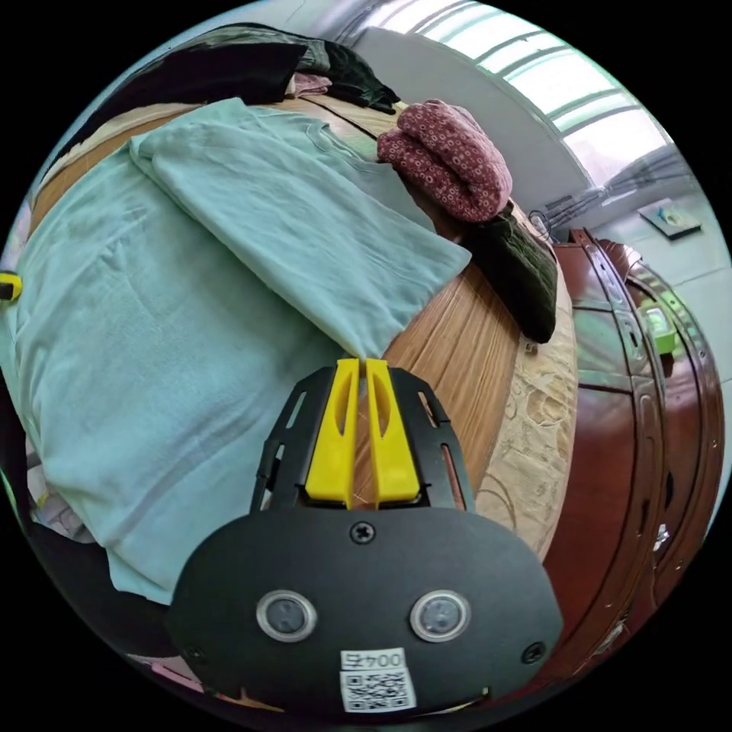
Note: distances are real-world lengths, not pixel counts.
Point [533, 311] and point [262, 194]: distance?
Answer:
52.4 cm
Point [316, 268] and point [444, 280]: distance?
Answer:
16.7 cm
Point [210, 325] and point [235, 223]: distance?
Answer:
10.0 cm
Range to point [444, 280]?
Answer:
25.5 cm
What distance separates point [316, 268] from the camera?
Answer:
19.1 cm
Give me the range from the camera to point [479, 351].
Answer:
32.2 cm
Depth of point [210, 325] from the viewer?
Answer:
15.3 cm
